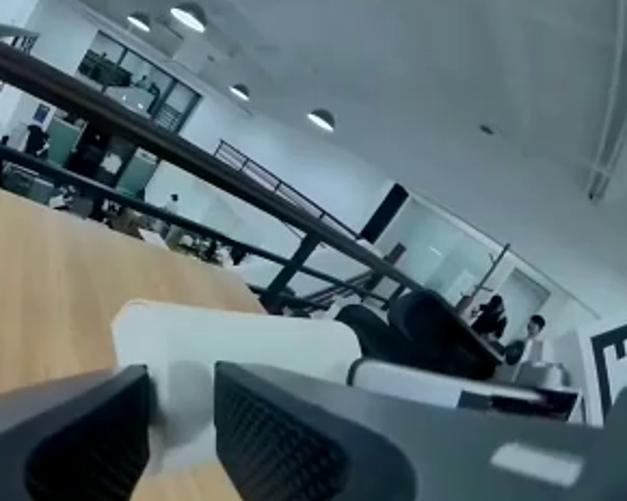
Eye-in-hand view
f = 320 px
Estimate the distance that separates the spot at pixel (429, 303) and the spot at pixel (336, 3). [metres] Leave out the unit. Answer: 4.04
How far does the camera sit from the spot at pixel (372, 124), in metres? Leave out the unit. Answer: 6.00
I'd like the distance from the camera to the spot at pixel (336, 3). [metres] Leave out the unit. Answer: 3.47
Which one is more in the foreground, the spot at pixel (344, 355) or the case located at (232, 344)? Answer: case located at (232, 344)
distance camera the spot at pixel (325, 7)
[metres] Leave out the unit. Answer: 3.62
